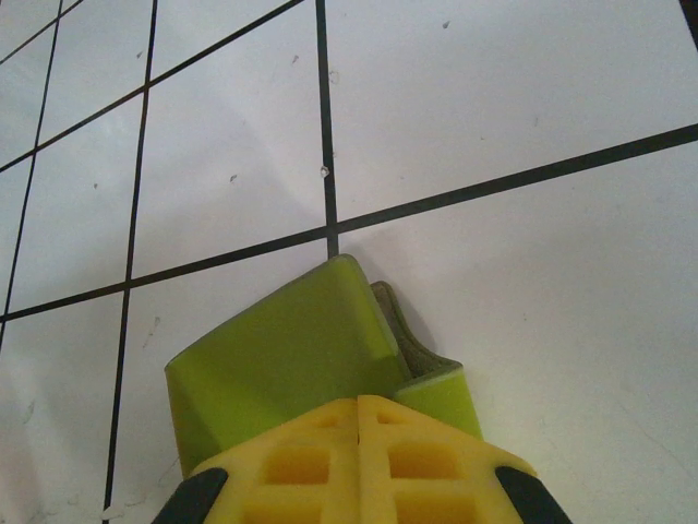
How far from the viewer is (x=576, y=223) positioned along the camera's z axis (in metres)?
0.101

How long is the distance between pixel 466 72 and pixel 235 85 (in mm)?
96

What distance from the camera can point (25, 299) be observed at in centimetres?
21.7

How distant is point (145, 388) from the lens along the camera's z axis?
0.522 feet

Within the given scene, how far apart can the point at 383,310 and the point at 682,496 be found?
0.234 feet

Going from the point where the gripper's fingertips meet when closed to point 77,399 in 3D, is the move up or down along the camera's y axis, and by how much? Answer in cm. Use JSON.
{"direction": "down", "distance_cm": 2.1}

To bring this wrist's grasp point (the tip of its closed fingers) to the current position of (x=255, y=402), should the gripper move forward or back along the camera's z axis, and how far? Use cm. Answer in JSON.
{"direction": "forward", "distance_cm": 2.0}

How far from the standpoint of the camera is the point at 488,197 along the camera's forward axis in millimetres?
113

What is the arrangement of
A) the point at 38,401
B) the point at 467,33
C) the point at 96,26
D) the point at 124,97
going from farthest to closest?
the point at 96,26 → the point at 124,97 → the point at 38,401 → the point at 467,33

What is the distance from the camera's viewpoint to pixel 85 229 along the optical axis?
20.5cm

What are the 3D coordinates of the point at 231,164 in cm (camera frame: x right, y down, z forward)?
(-4.5, -3.9, 16.4)

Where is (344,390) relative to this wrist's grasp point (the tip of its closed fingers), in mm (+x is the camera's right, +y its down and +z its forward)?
(-3, -5, 9)

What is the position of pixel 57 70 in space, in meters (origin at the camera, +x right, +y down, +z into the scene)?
(-0.180, -0.121, 0.263)

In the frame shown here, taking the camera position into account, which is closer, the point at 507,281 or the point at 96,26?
the point at 507,281

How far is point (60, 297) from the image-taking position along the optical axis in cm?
20.1

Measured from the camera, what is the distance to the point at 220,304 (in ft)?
0.493

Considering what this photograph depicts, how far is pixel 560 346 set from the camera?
0.317 ft

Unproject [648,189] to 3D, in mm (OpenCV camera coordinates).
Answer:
(67, -17, 95)

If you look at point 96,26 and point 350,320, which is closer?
point 350,320

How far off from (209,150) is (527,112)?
11.9 cm

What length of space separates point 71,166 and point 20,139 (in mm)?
76

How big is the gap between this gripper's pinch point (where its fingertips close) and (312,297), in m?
0.033

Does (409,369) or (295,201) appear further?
(295,201)

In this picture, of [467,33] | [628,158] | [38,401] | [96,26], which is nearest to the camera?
[628,158]

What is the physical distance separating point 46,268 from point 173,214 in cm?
9.3

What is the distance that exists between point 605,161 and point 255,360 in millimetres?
100

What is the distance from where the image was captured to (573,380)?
3.69 inches
